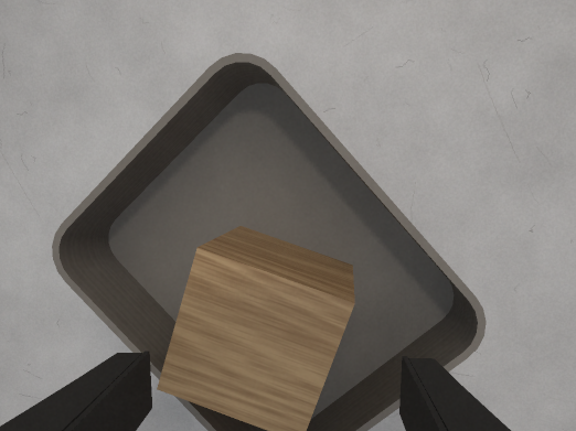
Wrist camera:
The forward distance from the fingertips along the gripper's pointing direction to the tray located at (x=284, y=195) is 0.050 m.
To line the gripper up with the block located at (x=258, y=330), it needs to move 0.005 m left.
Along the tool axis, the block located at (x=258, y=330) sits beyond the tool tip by 0.005 m.
